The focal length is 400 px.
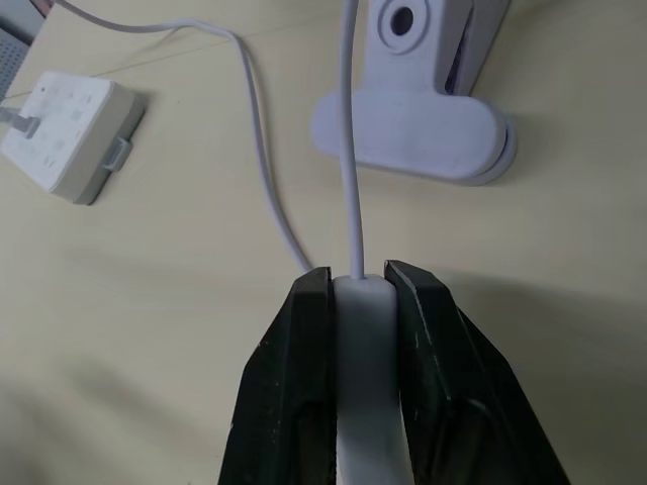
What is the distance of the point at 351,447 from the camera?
78 mm

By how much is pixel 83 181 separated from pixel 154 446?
19.0 centimetres

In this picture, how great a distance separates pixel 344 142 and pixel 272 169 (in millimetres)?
96

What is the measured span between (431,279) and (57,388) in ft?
0.836

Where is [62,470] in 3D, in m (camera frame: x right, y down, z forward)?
(-0.136, 0.121, 0.209)

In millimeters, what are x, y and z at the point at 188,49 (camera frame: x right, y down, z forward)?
(-96, -144, 294)

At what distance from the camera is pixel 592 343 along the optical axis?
0.345 ft

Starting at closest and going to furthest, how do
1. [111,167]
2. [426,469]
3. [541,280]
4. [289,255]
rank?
1. [426,469]
2. [541,280]
3. [289,255]
4. [111,167]

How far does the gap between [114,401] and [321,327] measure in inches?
7.28

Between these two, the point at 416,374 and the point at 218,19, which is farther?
the point at 218,19

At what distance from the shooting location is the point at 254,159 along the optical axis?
0.209m

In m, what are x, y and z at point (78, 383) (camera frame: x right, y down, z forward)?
(-0.139, 0.082, 0.228)

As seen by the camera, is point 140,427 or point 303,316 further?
point 140,427

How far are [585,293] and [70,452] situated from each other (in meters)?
0.250

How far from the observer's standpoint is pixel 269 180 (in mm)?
196

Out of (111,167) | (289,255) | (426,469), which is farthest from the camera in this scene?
(111,167)

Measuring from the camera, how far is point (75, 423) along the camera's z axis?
216mm

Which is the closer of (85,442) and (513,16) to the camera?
(513,16)

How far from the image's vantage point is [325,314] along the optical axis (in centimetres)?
7.1

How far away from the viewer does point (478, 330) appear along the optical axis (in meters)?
0.069

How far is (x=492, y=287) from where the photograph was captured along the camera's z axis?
0.122 meters

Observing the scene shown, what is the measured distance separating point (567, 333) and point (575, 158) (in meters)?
0.054

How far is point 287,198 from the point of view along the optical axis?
0.611 feet
